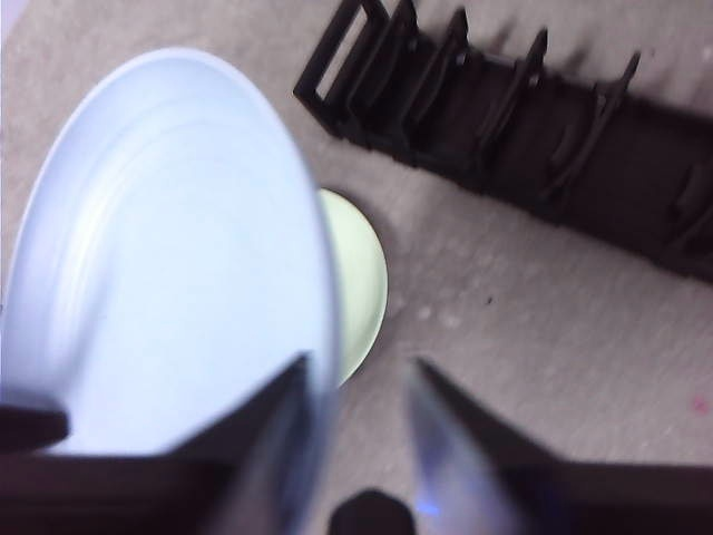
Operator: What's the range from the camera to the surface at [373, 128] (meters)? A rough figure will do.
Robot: 0.46 m
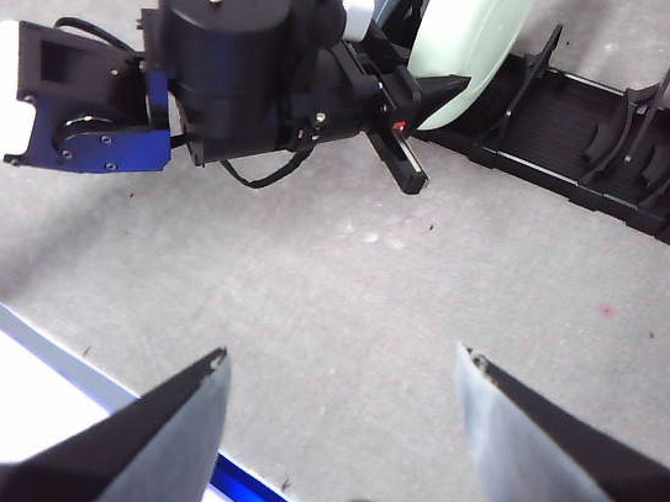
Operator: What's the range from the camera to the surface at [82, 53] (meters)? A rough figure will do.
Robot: 0.29 m
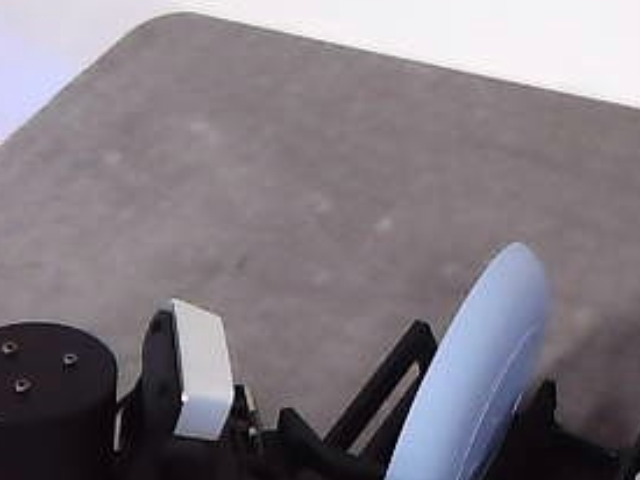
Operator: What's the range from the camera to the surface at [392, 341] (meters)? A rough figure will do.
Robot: 0.77 m
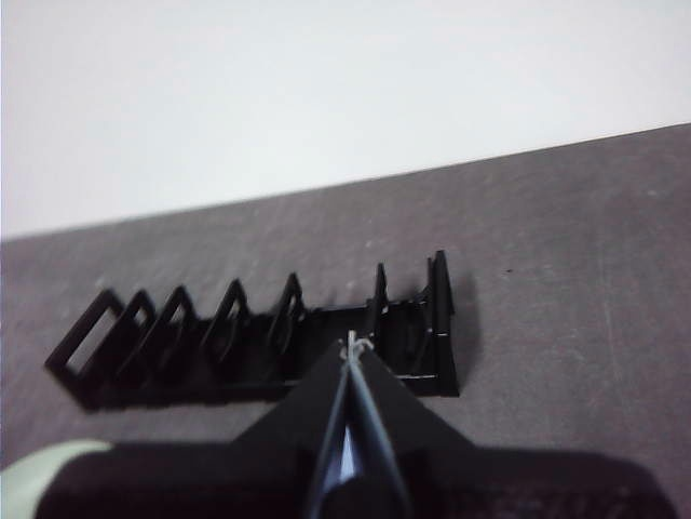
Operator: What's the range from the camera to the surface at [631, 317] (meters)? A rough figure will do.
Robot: 0.46 m
